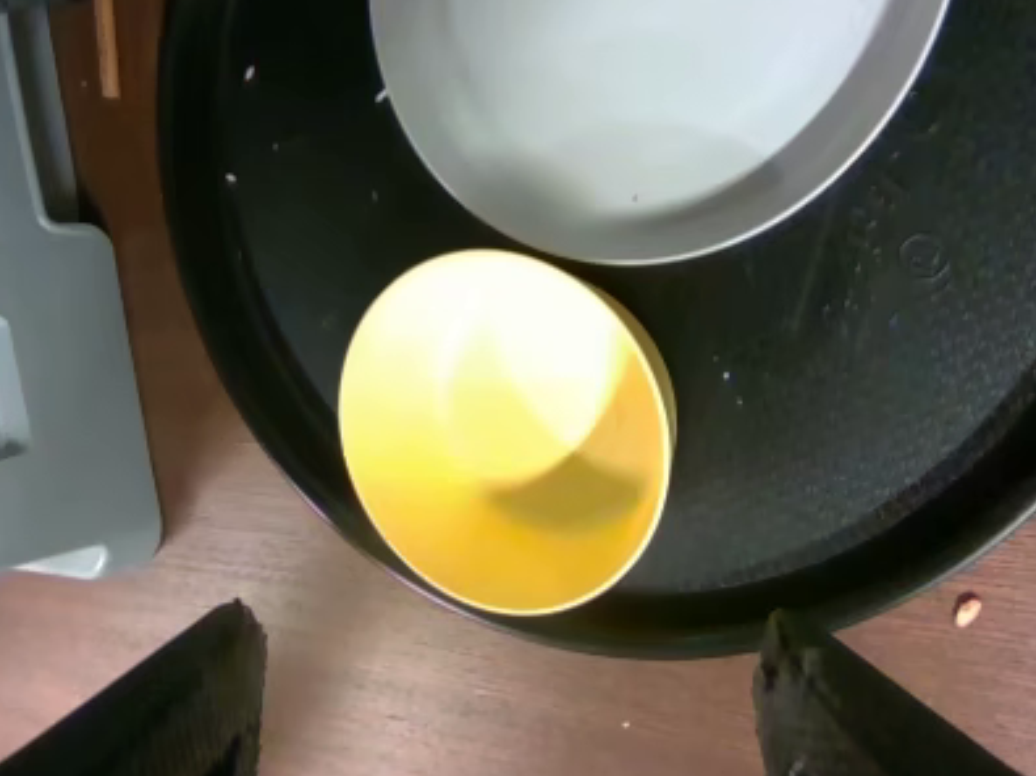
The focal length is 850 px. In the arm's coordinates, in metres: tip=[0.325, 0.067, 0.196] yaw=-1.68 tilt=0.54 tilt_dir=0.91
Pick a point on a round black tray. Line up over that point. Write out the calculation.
Round black tray: at (916, 342)
Spot straight below the gripper: (796, 363)
Error right in the picture ≈ 0.034 m
Error up in the picture ≈ 0.010 m
Picture right, in the arm's axes = (cos(yaw), sin(yaw)) = (cos(-1.68), sin(-1.68)) = (-0.109, -0.994)
Picture up, in the arm's axes = (-sin(yaw), cos(yaw)) = (0.994, -0.109)
Move = error right × picture right + error up × picture up = 0.034 × (-0.109, -0.994) + 0.010 × (0.994, -0.109) = (0.006, -0.035) m
New position = tip + move = (0.325, 0.067) + (0.006, -0.035) = (0.331, 0.032) m
Distance to move = √(0.006² + (-0.035)²) = 0.036 m
Lined up before moving (within 0.02 m)? 0.036 ≥ 0.02, so no
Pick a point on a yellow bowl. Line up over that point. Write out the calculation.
Yellow bowl: at (507, 402)
Spot straight below the gripper: (796, 363)
Error right in the picture ≈ -0.102 m
Error up in the picture ≈ -0.023 m
Picture right, in the arm's axes = (cos(yaw), sin(yaw)) = (cos(-1.68), sin(-1.68)) = (-0.109, -0.994)
Picture up, in the arm's axes = (-sin(yaw), cos(yaw)) = (0.994, -0.109)
Move = error right × picture right + error up × picture up = -0.102 × (-0.109, -0.994) + (-0.023) × (0.994, -0.109) = (-0.012, 0.104) m
New position = tip + move = (0.325, 0.067) + (-0.012, 0.104) = (0.313, 0.171) m
Distance to move = √((-0.012)² + 0.104²) = 0.105 m
Lined up before moving (within 0.02 m)? 0.105 ≥ 0.02, so no
